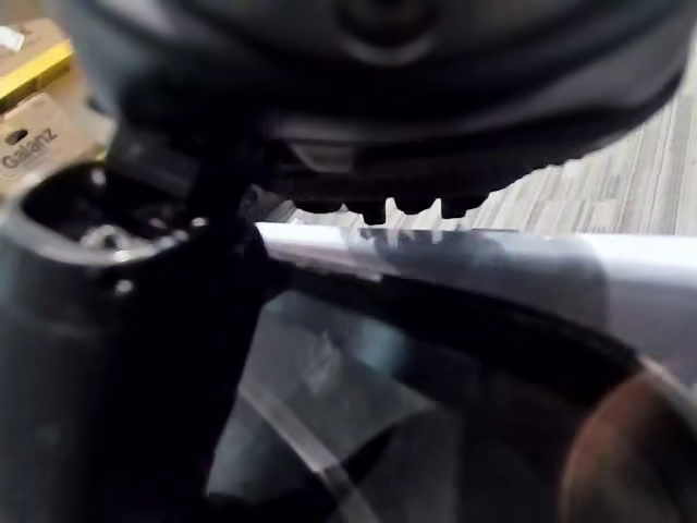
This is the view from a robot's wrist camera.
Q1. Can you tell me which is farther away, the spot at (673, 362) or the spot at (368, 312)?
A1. The spot at (368, 312)

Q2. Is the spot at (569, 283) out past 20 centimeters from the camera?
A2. Nope

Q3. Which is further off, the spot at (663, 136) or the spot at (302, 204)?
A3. The spot at (663, 136)

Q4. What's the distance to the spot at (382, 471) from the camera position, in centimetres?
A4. 9.2 centimeters

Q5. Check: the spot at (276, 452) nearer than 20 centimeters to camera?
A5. Yep

